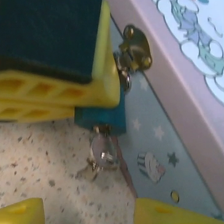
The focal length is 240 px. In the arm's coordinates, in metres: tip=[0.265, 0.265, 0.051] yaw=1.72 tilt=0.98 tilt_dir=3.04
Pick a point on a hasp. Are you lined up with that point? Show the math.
Hasp: pixel (134, 48)
Spot straight below the gripper: (62, 219)
Offset right in the image ≈ 0.014 m
Offset up in the image ≈ 0.066 m
Image right, in the arm's axes = (cos(yaw), sin(yaw)) = (cos(1.72), sin(1.72)) = (-0.149, 0.989)
Image up, in the arm's axes = (-sin(yaw), cos(yaw)) = (-0.989, -0.149)
Move = offset right × image right + offset up × image up = 0.014 × (-0.149, 0.989) + 0.066 × (-0.989, -0.149) = (-0.067, 0.004) m
New position = tip + move = (0.265, 0.265) + (-0.067, 0.004) = (0.198, 0.269) m
Distance to move = √((-0.067)² + 0.004²) = 0.067 m
Lined up (within 0.02 m)? 0.067 ≥ 0.02, so no
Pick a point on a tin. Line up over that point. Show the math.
Tin: pixel (207, 62)
Spot straight below the gripper: (62, 219)
Offset right in the image ≈ 0.042 m
Offset up in the image ≈ 0.056 m
Image right, in the arm's axes = (cos(yaw), sin(yaw)) = (cos(1.72), sin(1.72)) = (-0.149, 0.989)
Image up, in the arm's axes = (-sin(yaw), cos(yaw)) = (-0.989, -0.149)
Move = offset right × image right + offset up × image up = 0.042 × (-0.149, 0.989) + 0.056 × (-0.989, -0.149) = (-0.062, 0.033) m
New position = tip + move = (0.265, 0.265) + (-0.062, 0.033) = (0.203, 0.298) m
Distance to move = √((-0.062)² + 0.033²) = 0.070 m
Lined up already (within 0.02 m)? 0.070 ≥ 0.02, so no
